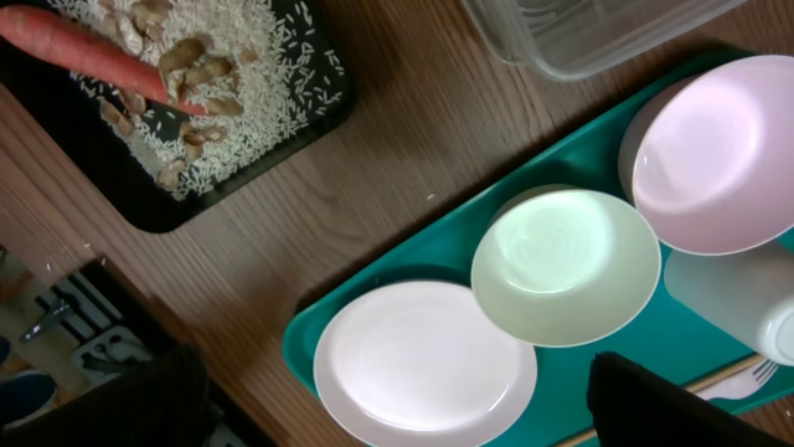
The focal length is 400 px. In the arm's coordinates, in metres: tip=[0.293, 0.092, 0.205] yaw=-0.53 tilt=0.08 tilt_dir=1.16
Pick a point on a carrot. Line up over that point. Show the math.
Carrot: at (34, 29)
Going straight down, the gripper lands at: (401, 164)
Error right in the picture ~ -0.226 m
Error up in the picture ~ 0.087 m
Picture right, in the arm's axes = (cos(yaw), sin(yaw)) = (cos(-0.53), sin(-0.53)) = (0.863, -0.506)
Picture up, in the arm's axes = (-sin(yaw), cos(yaw)) = (0.506, 0.863)
Move = error right * picture right + error up * picture up = -0.226 * (0.863, -0.506) + 0.087 * (0.506, 0.863) = (-0.151, 0.189) m
Goal = tip + move = (0.293, 0.092) + (-0.151, 0.189) = (0.142, 0.281) m
Length of the move = sqrt((-0.151)**2 + 0.189**2) = 0.242 m
Lined up to begin with (within 0.02 m)? 0.242 >= 0.02, so no
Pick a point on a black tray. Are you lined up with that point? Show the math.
Black tray: at (65, 111)
Going straight down, the gripper lands at: (401, 164)
Error right in the picture ~ -0.232 m
Error up in the picture ~ 0.037 m
Picture right, in the arm's axes = (cos(yaw), sin(yaw)) = (cos(-0.53), sin(-0.53)) = (0.863, -0.506)
Picture up, in the arm's axes = (-sin(yaw), cos(yaw)) = (0.506, 0.863)
Move = error right * picture right + error up * picture up = -0.232 * (0.863, -0.506) + 0.037 * (0.506, 0.863) = (-0.181, 0.149) m
Goal = tip + move = (0.293, 0.092) + (-0.181, 0.149) = (0.112, 0.241) m
Length of the move = sqrt((-0.181)**2 + 0.149**2) = 0.234 m
Lined up (within 0.02 m)? 0.234 >= 0.02, so no
